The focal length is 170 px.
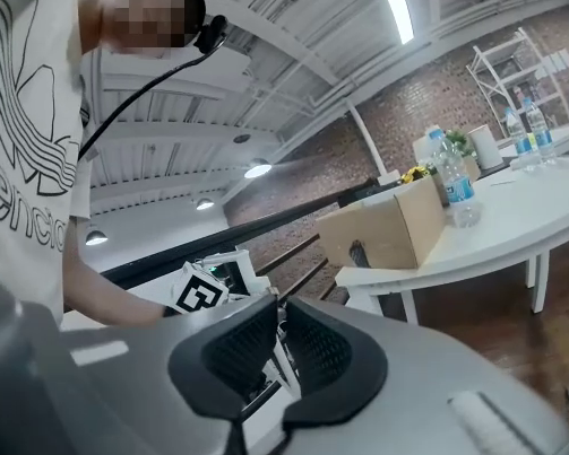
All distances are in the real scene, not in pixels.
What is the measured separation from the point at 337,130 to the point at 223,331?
361.8cm

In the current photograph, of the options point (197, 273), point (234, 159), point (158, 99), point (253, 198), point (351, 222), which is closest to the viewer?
point (197, 273)

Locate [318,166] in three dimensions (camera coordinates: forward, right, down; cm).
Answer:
(338.9, 71.2, -127.2)

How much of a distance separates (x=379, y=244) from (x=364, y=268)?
0.079m

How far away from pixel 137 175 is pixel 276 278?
152.33 inches

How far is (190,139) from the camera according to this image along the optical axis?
7.205 ft

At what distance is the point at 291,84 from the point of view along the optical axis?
2.171m

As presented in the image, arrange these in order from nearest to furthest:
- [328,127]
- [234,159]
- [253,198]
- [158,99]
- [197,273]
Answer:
[197,273]
[158,99]
[328,127]
[234,159]
[253,198]

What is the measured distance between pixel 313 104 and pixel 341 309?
3.493 metres

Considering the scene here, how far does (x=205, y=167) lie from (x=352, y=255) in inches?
165.71

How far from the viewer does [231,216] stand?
16.733ft

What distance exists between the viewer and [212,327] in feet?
0.217

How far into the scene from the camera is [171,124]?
195.9cm

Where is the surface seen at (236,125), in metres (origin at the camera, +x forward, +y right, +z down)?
(2.746, -0.870, -1.850)

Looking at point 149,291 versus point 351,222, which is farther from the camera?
point 149,291

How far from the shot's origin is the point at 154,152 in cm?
242.2

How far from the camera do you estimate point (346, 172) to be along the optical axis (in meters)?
3.069

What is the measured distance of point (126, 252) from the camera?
3.199 metres

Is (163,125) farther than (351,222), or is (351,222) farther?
(163,125)

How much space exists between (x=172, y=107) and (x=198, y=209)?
308.4 centimetres

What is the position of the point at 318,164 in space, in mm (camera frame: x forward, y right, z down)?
(3378, 712, -1318)

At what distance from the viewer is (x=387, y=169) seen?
8.559 ft

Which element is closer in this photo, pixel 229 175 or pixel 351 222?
pixel 351 222
